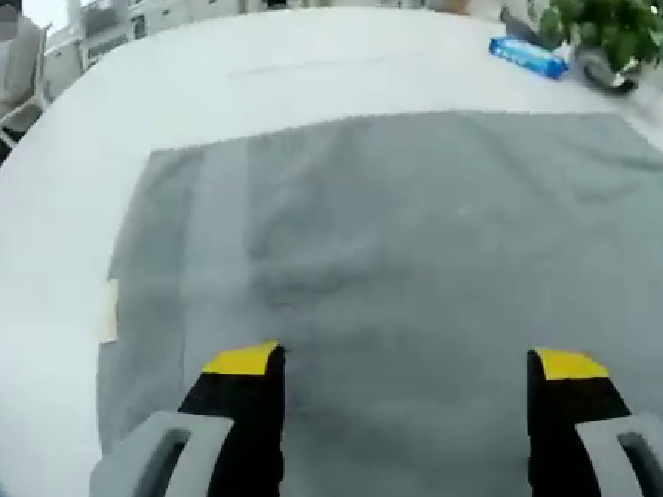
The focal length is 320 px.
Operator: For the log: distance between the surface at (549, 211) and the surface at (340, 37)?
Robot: Roughly 505 mm.
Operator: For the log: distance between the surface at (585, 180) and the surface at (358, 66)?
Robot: Roughly 333 mm.
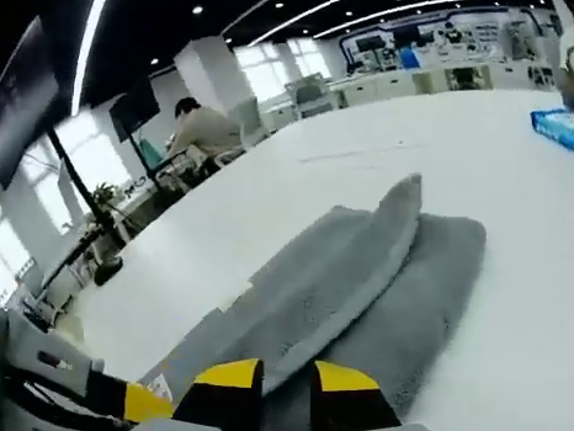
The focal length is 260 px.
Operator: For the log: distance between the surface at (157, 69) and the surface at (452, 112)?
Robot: Roughly 4656 mm.
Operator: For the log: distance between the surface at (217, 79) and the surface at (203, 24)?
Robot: Roughly 1002 mm.
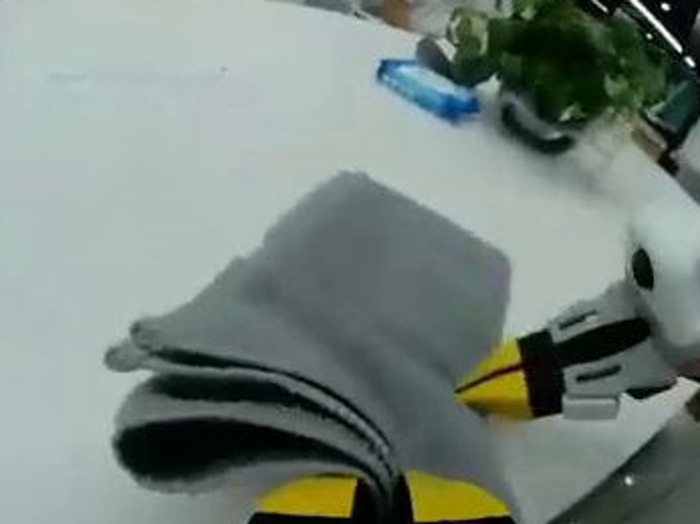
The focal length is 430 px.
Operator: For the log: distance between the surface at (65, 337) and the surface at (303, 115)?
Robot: Roughly 374 mm.
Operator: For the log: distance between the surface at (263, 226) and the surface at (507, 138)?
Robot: Roughly 556 mm.
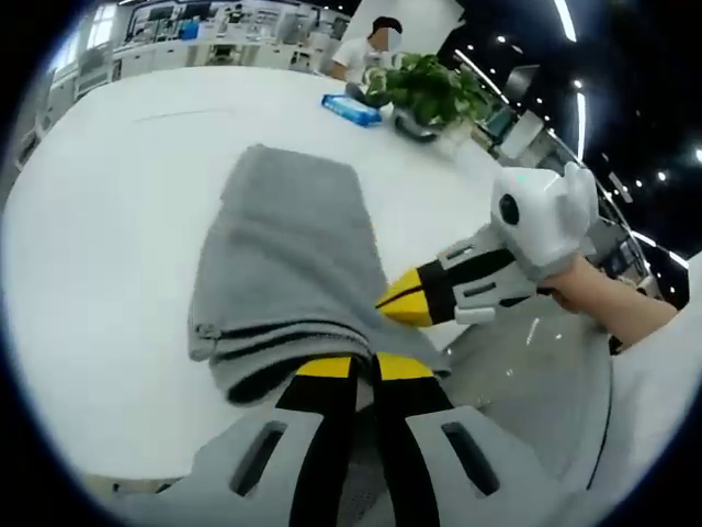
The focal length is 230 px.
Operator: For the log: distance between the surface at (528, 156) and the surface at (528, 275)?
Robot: Roughly 6314 mm.
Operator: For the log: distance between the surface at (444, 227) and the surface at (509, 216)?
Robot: Roughly 268 mm.
